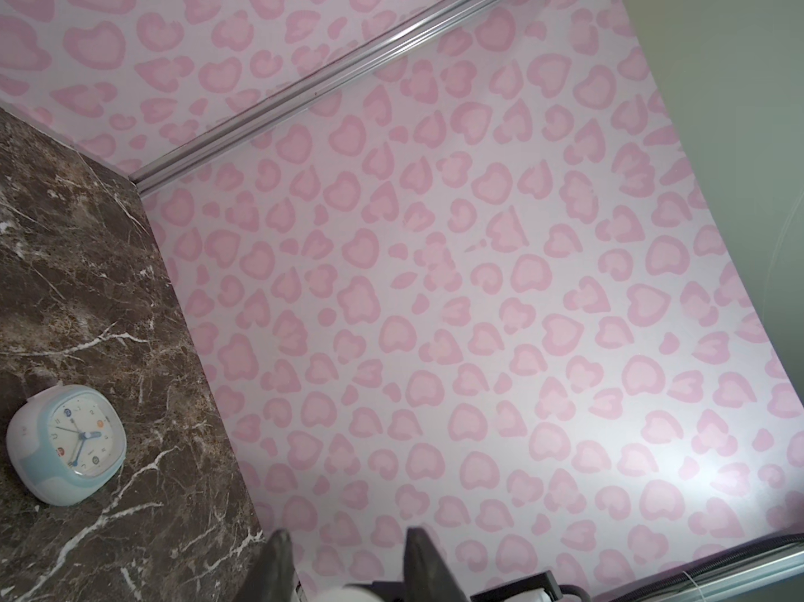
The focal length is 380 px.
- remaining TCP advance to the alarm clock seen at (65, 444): 8.3 inches
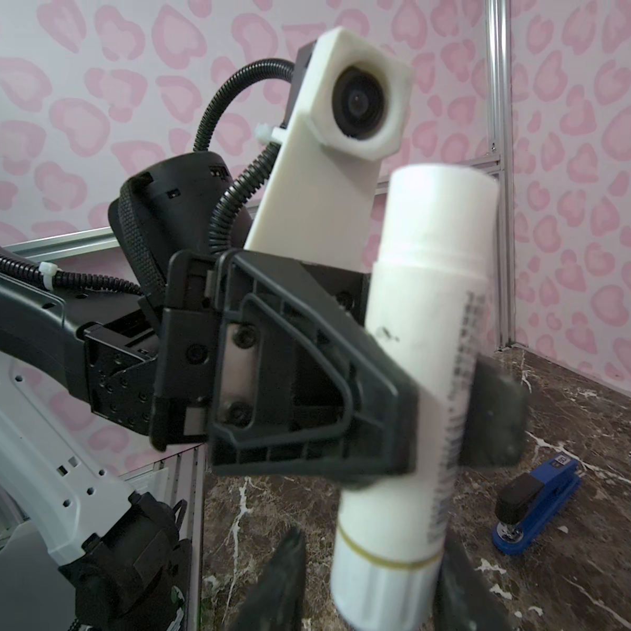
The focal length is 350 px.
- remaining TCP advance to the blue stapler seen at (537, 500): 8.5 inches
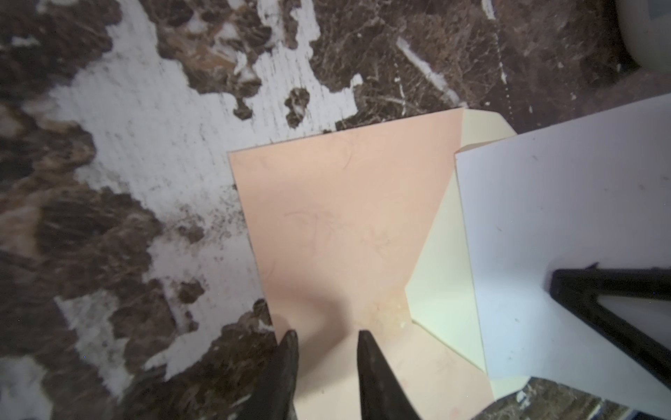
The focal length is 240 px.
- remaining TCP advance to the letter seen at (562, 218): 1.4 inches
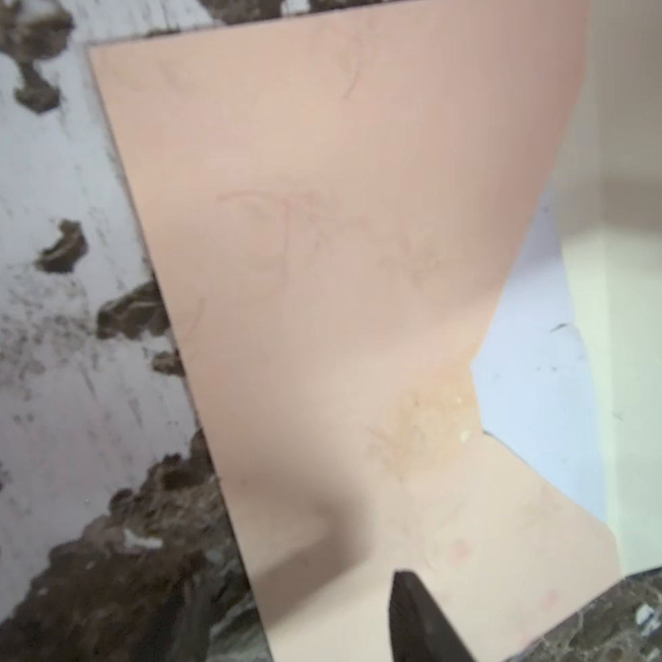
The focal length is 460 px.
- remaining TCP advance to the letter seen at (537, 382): 1.5 inches
